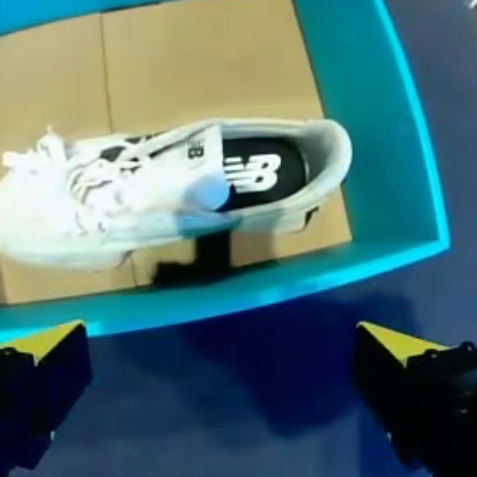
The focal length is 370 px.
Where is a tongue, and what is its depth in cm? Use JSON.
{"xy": [185, 176], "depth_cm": 22.2}
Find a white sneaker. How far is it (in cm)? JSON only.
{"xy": [83, 202], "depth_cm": 23.8}
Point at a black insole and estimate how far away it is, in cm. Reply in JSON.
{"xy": [265, 167], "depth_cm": 29.1}
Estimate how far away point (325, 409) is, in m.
0.325
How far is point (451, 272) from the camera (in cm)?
36.2
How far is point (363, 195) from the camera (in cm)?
31.2
